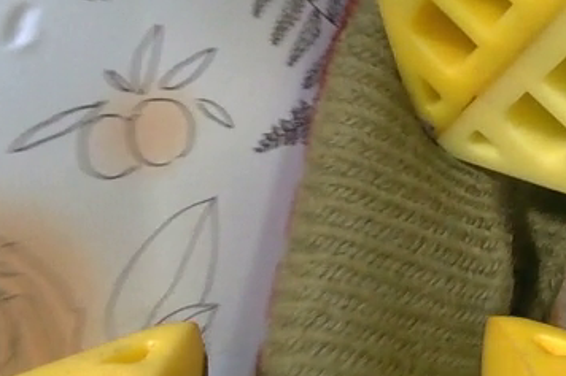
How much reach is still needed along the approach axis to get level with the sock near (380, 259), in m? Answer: About 0.008 meters
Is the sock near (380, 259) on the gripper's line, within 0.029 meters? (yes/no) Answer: Yes
